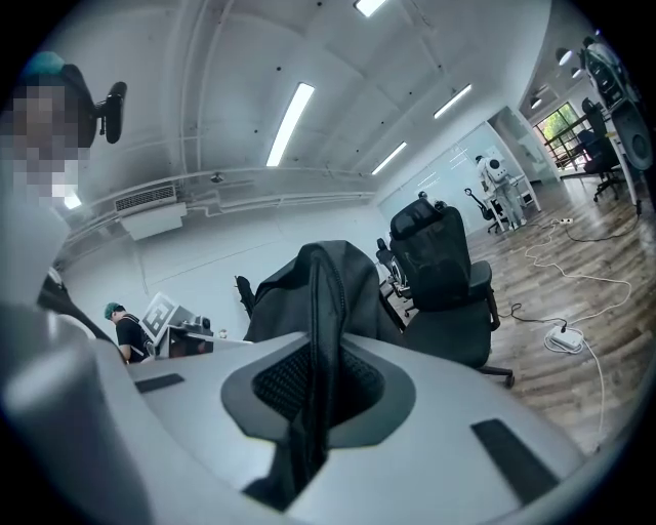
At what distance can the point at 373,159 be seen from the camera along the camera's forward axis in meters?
4.388

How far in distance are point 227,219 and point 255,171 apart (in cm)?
118.9

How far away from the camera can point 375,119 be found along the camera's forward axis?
3049mm

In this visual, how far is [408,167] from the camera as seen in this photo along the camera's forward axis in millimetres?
4316

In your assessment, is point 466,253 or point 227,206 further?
point 227,206

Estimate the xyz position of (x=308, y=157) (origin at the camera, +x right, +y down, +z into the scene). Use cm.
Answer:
(-51.6, -255.8, 346.3)

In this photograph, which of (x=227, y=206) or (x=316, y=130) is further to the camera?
(x=316, y=130)

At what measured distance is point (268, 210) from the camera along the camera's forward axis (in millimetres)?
3137

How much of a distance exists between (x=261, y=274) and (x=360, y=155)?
4.357 m

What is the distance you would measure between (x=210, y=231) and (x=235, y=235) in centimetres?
44.6

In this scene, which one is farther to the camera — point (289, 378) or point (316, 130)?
point (316, 130)

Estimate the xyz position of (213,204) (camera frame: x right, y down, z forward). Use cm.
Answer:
(-179.5, -85.7, 202.7)

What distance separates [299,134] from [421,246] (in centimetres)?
330.8

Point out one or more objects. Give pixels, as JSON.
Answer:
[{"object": "white power strip", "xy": [564, 339]}]

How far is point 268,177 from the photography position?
307.3cm

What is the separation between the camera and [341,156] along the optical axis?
13.030 feet

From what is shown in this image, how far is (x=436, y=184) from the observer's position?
3895 mm

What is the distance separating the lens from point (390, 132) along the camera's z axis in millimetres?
3488
